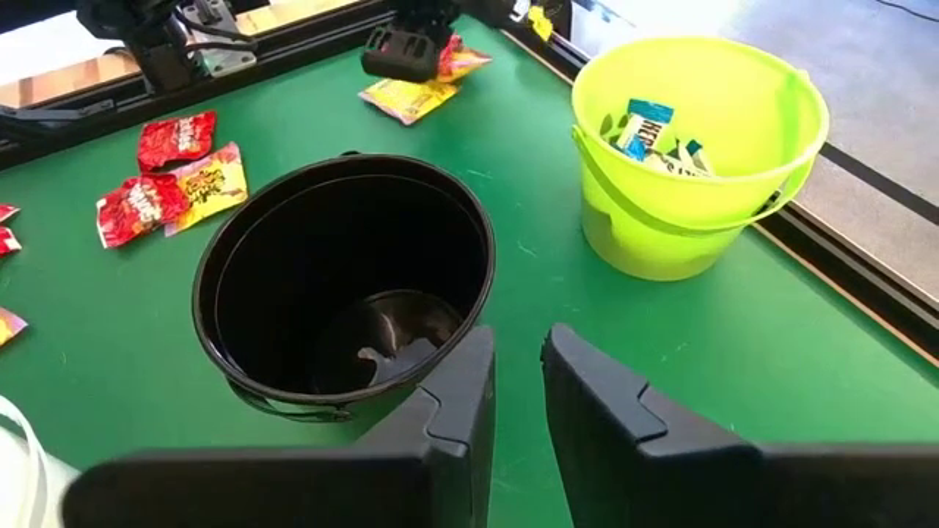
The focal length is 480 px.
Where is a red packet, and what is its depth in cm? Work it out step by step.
Position in the image: (173, 138)
Edge pixels: (138, 149), (213, 134)
Span in the image = √((213 - 138)² + (149 - 134)²) = 76 px
True span ≈ 7.1 cm
Depth = focal length · true span / span in the image = 480 · 7.1 / 76 = 44.8 cm
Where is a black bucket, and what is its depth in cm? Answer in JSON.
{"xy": [346, 266], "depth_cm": 31.9}
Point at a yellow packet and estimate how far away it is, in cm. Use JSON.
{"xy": [210, 178], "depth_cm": 42.8}
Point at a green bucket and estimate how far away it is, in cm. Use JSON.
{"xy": [663, 219], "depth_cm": 27.7}
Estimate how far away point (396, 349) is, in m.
0.324
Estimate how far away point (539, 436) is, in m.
0.288
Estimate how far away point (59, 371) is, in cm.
33.0
